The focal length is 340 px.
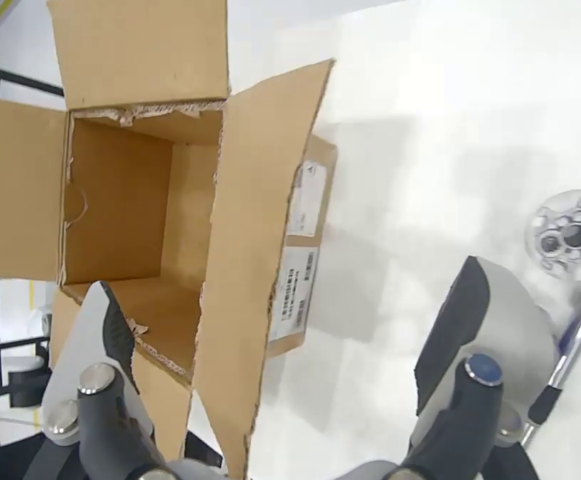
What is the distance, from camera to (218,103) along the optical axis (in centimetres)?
26.9

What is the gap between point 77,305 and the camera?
411 millimetres

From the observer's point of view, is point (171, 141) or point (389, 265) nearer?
point (389, 265)

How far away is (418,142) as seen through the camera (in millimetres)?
332

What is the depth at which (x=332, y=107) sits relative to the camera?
391 mm

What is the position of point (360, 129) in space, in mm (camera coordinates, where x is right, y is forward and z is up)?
(72, 370, 113)

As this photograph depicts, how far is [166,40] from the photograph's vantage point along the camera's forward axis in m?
0.282

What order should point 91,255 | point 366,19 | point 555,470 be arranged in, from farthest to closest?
point 91,255, point 366,19, point 555,470

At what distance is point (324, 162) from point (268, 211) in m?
0.186

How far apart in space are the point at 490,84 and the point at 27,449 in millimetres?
1225

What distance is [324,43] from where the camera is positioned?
396 millimetres

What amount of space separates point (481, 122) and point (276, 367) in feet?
1.190

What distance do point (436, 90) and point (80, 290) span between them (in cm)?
48.4

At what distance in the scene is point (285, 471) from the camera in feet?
1.443

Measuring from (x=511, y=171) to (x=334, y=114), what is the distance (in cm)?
19.3

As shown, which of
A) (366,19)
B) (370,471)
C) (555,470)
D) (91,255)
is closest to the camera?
(370,471)

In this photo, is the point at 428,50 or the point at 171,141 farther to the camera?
the point at 171,141

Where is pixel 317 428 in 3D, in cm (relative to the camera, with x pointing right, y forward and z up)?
(3.0, 41.0, -23.1)

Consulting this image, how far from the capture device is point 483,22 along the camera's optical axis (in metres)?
0.294

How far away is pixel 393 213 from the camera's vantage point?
0.349 m

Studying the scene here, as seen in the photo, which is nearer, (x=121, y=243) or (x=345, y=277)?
(x=345, y=277)

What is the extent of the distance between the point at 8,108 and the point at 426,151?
0.487 meters

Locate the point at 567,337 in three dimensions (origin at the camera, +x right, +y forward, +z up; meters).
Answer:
(0.207, 0.248, -0.075)
